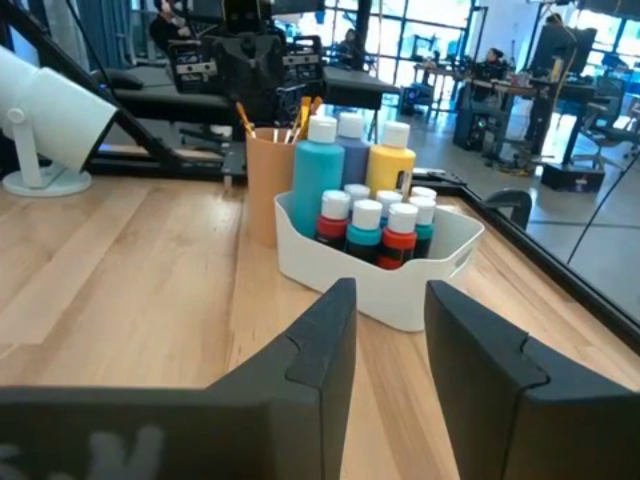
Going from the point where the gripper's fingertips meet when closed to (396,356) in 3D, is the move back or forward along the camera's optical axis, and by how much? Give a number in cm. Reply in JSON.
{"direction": "forward", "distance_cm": 25.9}

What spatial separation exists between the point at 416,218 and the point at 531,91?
4.589m

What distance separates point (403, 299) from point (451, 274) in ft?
0.179

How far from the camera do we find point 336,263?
407mm

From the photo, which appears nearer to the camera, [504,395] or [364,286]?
[504,395]

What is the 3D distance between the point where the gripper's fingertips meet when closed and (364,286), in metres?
0.285

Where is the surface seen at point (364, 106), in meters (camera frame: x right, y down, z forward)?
(0.117, -0.347, 1.112)

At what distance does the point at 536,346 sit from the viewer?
65mm

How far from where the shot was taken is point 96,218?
1.846 ft

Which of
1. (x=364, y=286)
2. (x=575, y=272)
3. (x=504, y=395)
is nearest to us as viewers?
(x=504, y=395)

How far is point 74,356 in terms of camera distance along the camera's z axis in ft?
1.112

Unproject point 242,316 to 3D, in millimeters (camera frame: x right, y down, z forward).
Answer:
(-70, 70, 400)

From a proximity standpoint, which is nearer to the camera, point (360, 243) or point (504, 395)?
point (504, 395)

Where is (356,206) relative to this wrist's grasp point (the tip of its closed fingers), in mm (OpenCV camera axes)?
(14, -50, 286)

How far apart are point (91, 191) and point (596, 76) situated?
5.140 metres

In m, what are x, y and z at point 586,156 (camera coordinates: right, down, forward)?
(2.763, -0.867, 4.239)

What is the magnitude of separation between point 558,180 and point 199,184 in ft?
13.904

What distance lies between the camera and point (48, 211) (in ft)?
1.858

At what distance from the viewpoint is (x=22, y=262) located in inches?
17.87

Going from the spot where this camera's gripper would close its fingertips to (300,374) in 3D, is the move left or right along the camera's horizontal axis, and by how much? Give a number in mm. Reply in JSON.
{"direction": "left", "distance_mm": 23}

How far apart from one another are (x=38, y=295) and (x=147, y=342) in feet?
0.414

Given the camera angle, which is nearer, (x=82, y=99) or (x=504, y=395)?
(x=504, y=395)

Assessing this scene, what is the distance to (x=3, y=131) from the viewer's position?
0.580 meters

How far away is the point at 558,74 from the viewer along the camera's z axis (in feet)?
13.397

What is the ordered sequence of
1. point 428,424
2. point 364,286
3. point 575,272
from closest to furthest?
point 428,424
point 364,286
point 575,272

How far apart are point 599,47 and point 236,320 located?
561.6cm

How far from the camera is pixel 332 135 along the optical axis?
425 mm
